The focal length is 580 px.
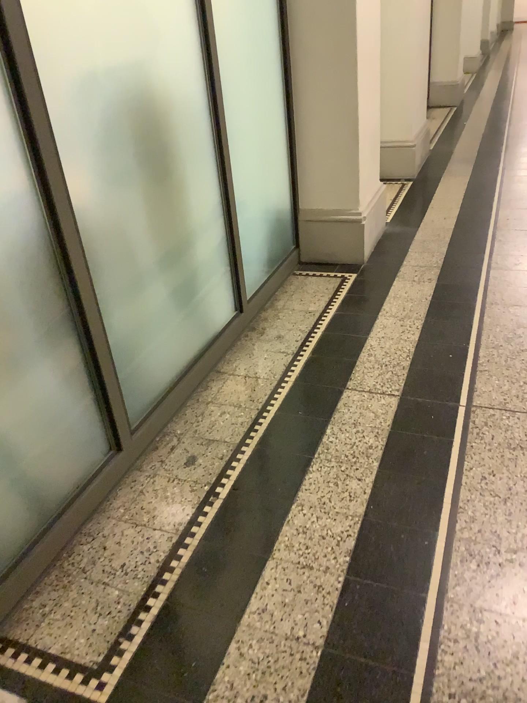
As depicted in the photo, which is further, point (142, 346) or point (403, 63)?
point (403, 63)

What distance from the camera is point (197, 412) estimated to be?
2.14 m

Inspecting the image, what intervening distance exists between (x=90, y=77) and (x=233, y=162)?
2.96 feet

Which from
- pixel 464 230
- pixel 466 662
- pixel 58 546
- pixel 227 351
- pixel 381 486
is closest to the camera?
pixel 466 662

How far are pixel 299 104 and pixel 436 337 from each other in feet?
4.61

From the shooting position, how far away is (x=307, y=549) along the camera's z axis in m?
1.54

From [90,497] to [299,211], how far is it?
6.70 feet

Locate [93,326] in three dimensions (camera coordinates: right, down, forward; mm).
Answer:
(-478, -48, 1651)

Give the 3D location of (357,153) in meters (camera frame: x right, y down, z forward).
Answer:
(0.49, -0.98, 3.01)

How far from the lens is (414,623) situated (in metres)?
1.33

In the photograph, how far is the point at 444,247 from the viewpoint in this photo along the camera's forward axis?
3293 mm

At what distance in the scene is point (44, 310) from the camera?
149 cm

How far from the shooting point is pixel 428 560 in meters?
1.47

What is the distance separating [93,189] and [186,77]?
26.6 inches

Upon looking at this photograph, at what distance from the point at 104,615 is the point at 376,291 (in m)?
1.98

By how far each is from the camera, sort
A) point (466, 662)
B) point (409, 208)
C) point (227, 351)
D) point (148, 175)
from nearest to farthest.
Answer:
point (466, 662) → point (148, 175) → point (227, 351) → point (409, 208)

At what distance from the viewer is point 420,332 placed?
97.8 inches

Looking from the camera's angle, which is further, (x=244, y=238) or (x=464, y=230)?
(x=464, y=230)

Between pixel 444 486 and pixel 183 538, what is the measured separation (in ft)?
2.49

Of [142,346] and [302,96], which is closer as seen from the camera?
[142,346]

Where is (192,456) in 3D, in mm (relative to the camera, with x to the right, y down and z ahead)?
(-232, 369, 1928)

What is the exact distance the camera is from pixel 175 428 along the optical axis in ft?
6.78

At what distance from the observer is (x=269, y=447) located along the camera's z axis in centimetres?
193
